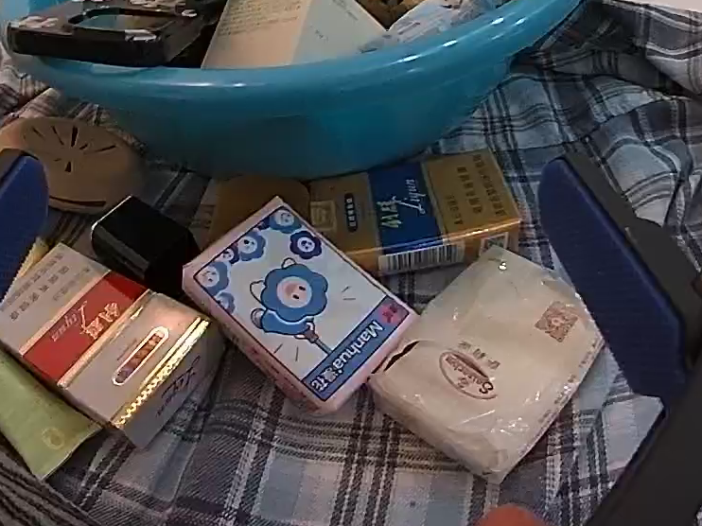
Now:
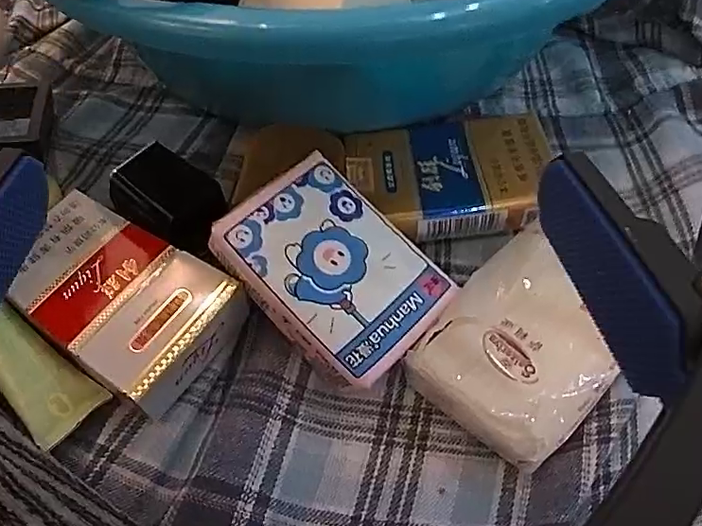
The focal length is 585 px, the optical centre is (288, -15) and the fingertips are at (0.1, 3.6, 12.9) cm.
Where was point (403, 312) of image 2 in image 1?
[364, 339]
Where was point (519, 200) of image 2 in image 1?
[475, 230]
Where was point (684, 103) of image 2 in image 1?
[641, 126]
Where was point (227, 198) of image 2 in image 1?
[199, 244]
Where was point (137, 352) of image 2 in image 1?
[120, 385]
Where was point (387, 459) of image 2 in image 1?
[359, 476]
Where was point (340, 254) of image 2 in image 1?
[301, 289]
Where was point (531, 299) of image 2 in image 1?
[486, 321]
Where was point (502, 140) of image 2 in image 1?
[458, 176]
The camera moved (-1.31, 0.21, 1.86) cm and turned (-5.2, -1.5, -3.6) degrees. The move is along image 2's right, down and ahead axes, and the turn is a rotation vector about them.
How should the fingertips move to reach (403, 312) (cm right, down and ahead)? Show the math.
In image 1: (364, 339)
Lens distortion: too large to triangulate
Estimated depth: about 16.1 cm
Right of the camera: about 3.6 cm
Down from the camera: about 10.3 cm
Offset = (right, down, depth) - fingertips = (3.6, 10.3, 16.1) - (0.1, 3.6, 12.9) = (3.5, 6.7, 3.2) cm
Would the fingertips close on that exact spot? no
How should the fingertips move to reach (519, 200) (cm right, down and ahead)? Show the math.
In image 1: (475, 230)
Lens distortion: too large to triangulate
Estimated depth: about 19.9 cm
Right of the camera: about 8.8 cm
Down from the camera: about 8.1 cm
Offset = (right, down, depth) - fingertips = (8.8, 8.1, 19.9) - (0.1, 3.6, 12.9) = (8.7, 4.5, 7.0) cm
Would the fingertips close on that exact spot? no
